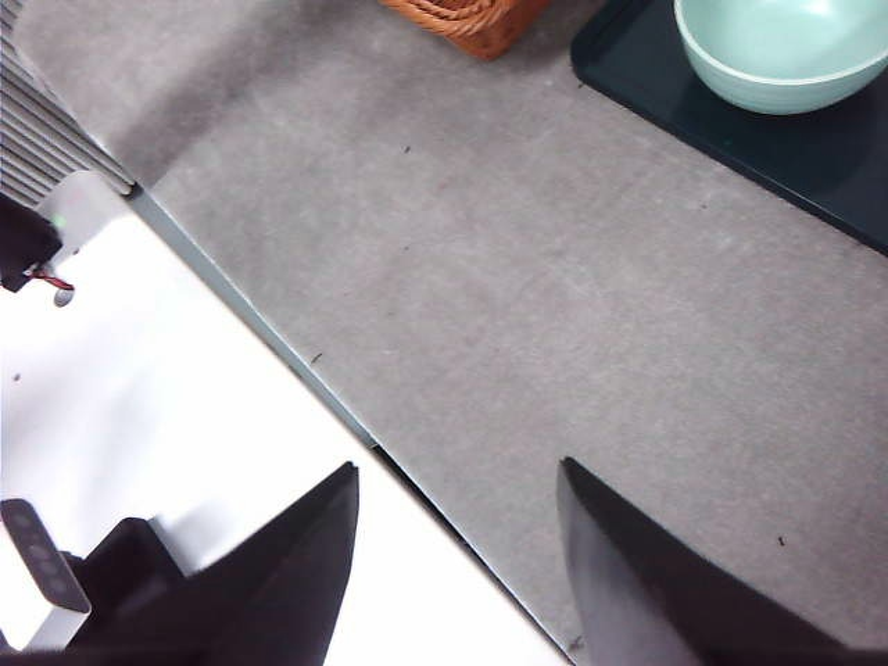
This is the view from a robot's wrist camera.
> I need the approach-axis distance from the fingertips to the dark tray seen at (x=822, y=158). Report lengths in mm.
248
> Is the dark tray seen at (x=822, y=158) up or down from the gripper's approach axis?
up
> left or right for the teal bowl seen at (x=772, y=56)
right
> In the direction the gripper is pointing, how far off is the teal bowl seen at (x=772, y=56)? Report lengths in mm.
302
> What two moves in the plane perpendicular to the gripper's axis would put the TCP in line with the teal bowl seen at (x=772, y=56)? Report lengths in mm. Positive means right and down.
[188, -90]
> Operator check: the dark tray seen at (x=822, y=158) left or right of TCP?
right
